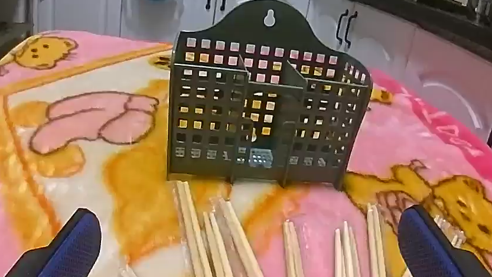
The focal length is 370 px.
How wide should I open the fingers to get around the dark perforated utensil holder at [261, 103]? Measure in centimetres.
About 17.6 centimetres.
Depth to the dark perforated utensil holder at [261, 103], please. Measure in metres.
About 0.333 metres.
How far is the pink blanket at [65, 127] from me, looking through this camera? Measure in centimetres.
About 37.7 centimetres.
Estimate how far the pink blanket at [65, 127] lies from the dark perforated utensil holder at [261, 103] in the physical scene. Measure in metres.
About 0.224 metres.
